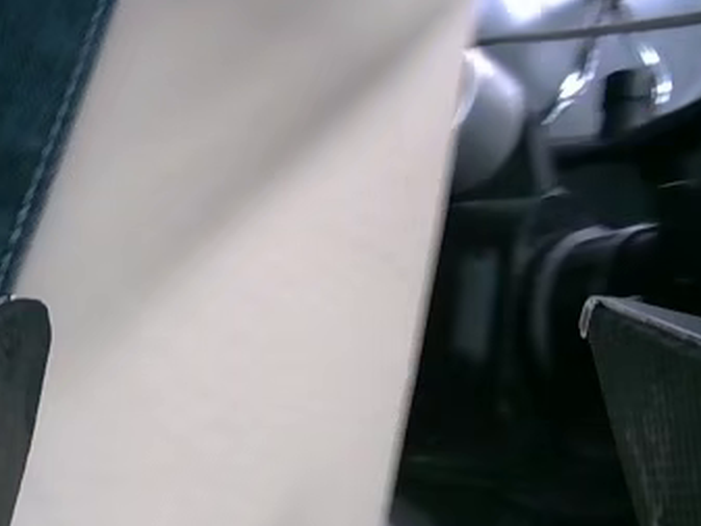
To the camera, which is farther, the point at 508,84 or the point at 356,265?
the point at 508,84

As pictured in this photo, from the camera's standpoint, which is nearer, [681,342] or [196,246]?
[681,342]

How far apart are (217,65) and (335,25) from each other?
40mm

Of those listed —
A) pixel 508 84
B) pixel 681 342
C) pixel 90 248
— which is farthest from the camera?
pixel 508 84

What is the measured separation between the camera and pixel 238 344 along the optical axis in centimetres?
17.4

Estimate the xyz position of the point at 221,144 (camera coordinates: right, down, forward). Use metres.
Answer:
(-0.029, -0.026, 0.179)

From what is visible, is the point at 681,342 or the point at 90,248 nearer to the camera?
the point at 681,342

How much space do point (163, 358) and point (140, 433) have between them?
16 mm

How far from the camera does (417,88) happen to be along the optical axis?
0.231 metres

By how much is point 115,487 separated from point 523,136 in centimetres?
29.6

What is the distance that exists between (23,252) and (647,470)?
108mm

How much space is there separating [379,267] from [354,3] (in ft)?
0.225

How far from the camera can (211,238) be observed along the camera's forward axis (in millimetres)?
174

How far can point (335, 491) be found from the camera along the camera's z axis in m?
0.186

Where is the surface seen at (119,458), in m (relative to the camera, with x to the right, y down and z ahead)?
(-0.045, 0.038, 0.154)

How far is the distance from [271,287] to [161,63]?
5.4cm

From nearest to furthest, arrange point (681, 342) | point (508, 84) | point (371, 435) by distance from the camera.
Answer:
point (681, 342) → point (371, 435) → point (508, 84)

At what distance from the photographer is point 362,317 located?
20.0 centimetres

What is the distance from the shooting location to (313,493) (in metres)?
0.182

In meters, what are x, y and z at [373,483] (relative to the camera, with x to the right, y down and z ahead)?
(0.005, 0.052, 0.195)

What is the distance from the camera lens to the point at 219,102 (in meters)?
0.180

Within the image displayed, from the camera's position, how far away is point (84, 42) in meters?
0.154

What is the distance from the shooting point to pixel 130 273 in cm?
16.0
